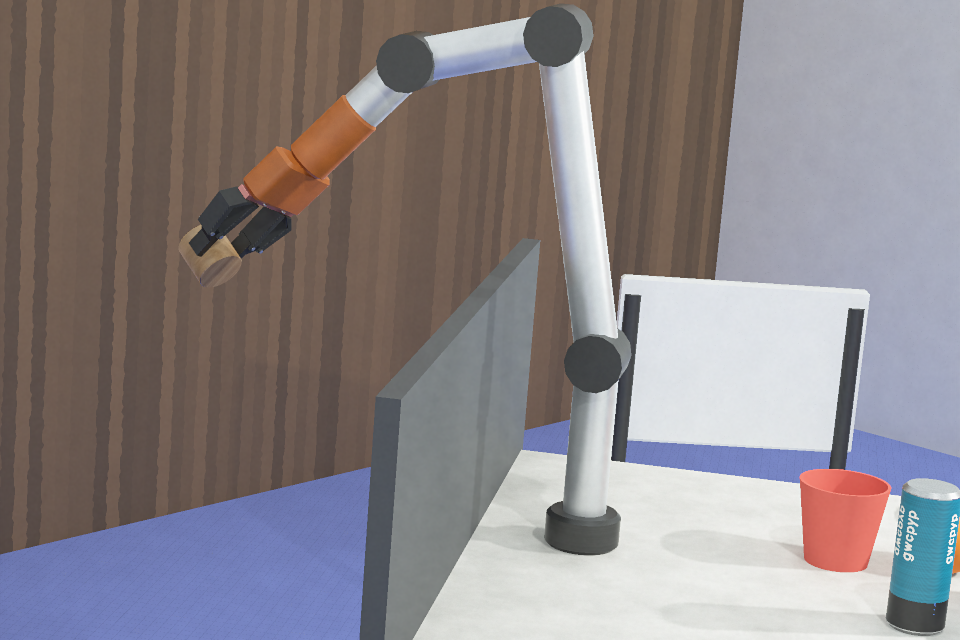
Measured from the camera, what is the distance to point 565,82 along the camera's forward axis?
1.868 meters

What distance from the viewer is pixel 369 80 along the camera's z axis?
1.930 m

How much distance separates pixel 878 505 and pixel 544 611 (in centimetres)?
37.0

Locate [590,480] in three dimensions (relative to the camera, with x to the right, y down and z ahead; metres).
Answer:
(0.107, 0.156, 1.939)

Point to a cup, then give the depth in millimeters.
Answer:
(841, 517), 1931 millimeters

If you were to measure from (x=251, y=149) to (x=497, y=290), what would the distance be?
8.769ft

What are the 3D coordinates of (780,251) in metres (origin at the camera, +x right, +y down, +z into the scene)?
(0.888, -0.202, 5.910)

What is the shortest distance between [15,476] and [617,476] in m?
2.328

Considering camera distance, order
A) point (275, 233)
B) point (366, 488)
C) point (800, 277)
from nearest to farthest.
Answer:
point (275, 233) < point (366, 488) < point (800, 277)

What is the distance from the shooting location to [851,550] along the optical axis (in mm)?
1944

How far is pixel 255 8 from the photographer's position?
447.8 cm

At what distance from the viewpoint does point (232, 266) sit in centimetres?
199.8

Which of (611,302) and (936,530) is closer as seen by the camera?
(936,530)

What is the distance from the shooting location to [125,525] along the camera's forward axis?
14.740 ft

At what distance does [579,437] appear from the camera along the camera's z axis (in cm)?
193.4

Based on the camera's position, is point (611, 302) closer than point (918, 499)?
No

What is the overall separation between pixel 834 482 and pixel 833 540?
0.083 metres

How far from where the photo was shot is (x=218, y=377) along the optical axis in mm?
4620
